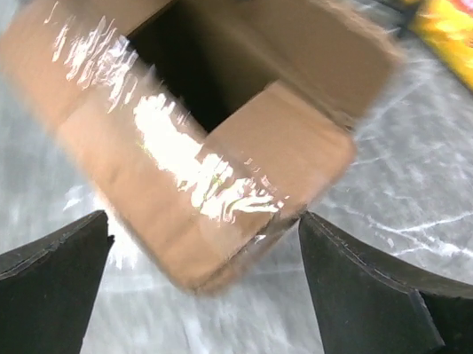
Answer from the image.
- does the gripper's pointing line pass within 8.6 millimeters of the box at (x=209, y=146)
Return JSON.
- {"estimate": false}
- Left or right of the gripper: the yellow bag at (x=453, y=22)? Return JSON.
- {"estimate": "right"}
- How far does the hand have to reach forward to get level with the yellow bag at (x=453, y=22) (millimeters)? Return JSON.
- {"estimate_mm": 277}
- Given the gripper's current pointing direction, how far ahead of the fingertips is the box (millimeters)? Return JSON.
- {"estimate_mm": 24}
